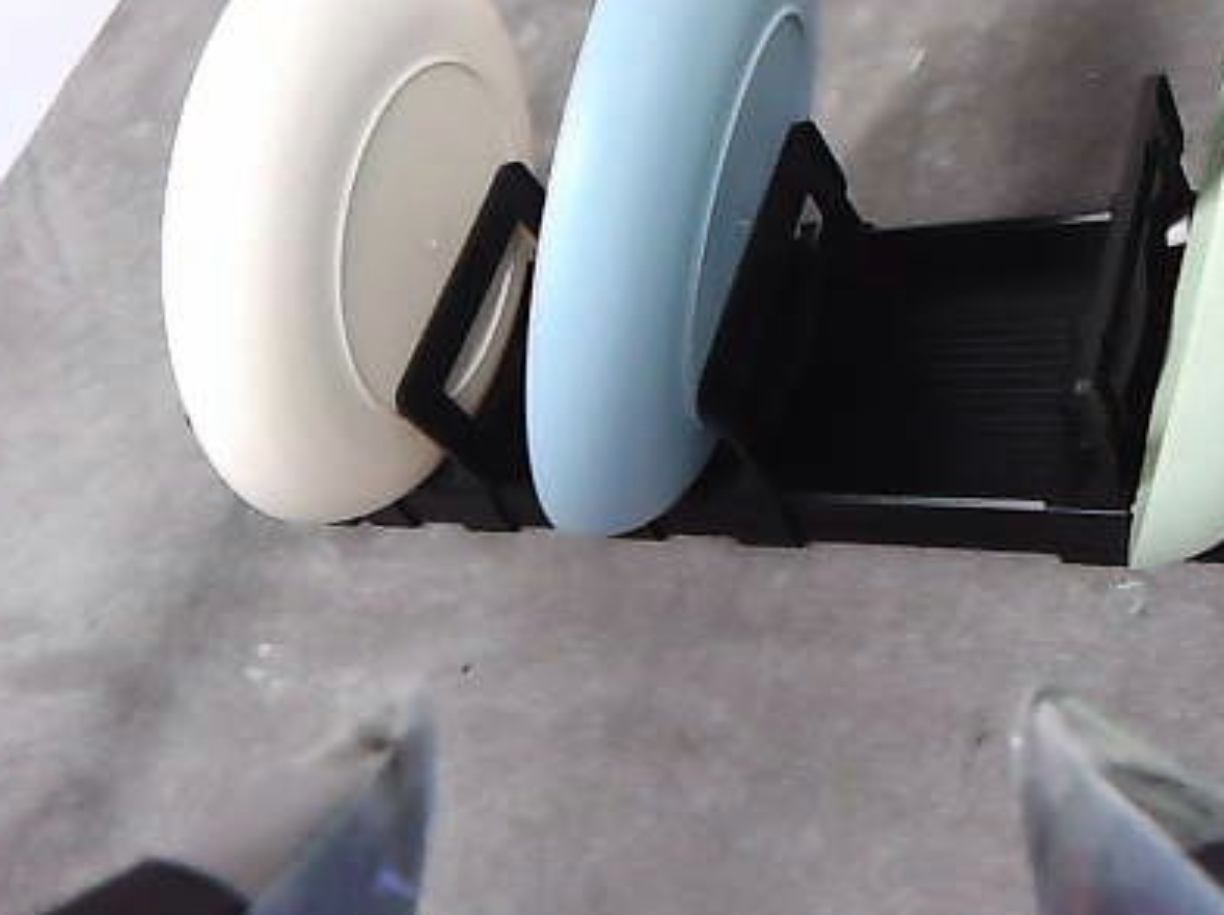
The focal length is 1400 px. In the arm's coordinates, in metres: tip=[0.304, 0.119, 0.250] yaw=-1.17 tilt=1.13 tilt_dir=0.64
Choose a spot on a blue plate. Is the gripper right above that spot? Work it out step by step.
Blue plate: at (696, 66)
Where the gripper would land: below the image
Gap right in the image ≈ -0.038 m
Gap up in the image ≈ 0.208 m
Image right, in the arm's axes = (cos(yaw), sin(yaw)) = (cos(-1.17), sin(-1.17)) = (0.390, -0.921)
Image up, in the arm's axes = (-sin(yaw), cos(yaw)) = (0.921, 0.390)
Move = gap right · image right + gap up · image up = -0.038 · (0.390, -0.921) + 0.208 · (0.921, 0.390) = (0.177, 0.116) m
Goal = tip + move = (0.304, 0.119) + (0.177, 0.116) = (0.481, 0.235) m
Length of the move = √(0.177² + 0.116²) = 0.212 m
Lined up (within 0.02 m)? 0.212 ≥ 0.02, so no
